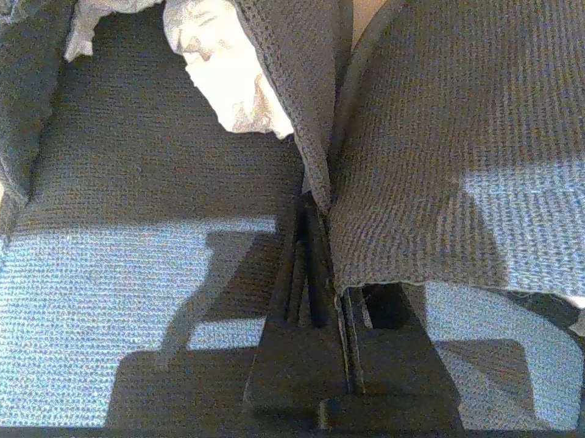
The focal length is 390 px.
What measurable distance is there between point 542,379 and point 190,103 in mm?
156

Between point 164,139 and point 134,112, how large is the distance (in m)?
0.01

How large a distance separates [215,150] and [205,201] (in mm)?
19

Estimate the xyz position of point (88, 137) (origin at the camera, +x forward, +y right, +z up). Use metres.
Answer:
(0.130, -0.068, 0.027)

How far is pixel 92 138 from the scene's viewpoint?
0.13 meters

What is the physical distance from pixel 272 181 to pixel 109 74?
0.07 m

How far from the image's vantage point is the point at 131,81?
139mm

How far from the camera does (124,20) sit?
140 millimetres

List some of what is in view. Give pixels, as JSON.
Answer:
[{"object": "slippers", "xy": [146, 201]}]

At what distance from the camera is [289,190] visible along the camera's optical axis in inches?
5.34

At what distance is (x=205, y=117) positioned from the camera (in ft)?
0.46

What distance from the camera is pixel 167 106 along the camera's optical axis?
5.51 inches

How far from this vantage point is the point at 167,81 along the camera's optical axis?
0.463 feet

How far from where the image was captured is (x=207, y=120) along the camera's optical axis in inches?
5.51

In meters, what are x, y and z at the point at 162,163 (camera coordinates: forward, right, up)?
(0.135, -0.045, 0.019)
